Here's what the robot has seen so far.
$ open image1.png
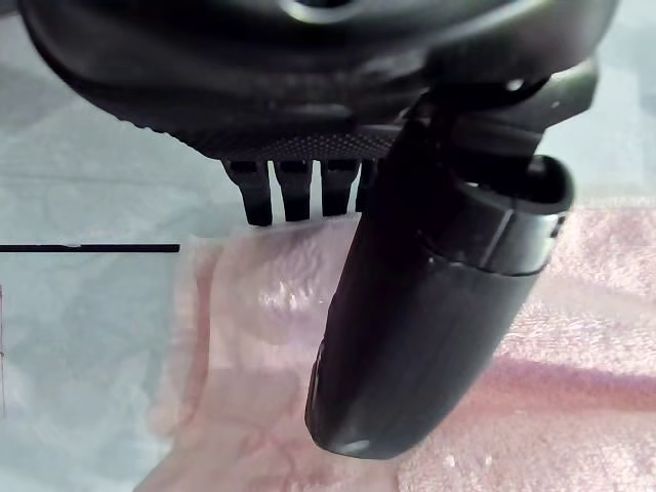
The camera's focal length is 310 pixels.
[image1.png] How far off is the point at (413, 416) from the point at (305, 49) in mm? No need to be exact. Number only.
68
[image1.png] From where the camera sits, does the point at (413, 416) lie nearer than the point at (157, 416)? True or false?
true
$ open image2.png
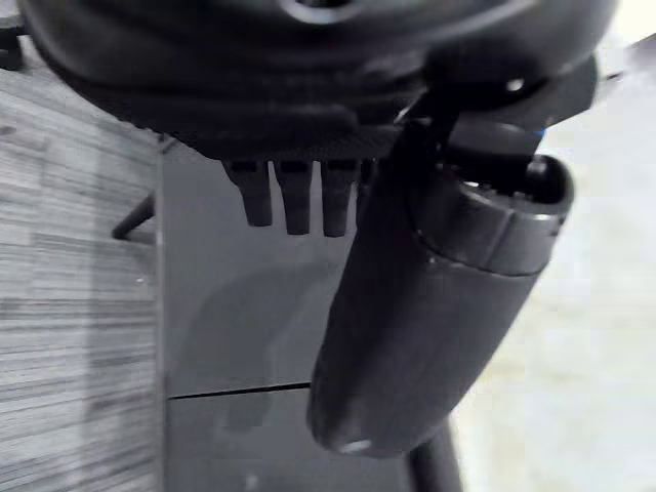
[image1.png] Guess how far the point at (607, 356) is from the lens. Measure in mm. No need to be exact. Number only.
131
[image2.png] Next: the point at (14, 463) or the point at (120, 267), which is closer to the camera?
point at (14, 463)
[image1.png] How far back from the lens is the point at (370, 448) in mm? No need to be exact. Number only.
72
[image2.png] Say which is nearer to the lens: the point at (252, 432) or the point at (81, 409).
point at (252, 432)
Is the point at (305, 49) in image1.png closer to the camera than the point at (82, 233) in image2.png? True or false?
true
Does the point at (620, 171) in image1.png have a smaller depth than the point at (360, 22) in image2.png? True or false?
false
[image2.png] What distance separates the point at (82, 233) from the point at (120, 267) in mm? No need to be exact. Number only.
90
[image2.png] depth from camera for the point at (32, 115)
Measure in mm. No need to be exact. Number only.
587
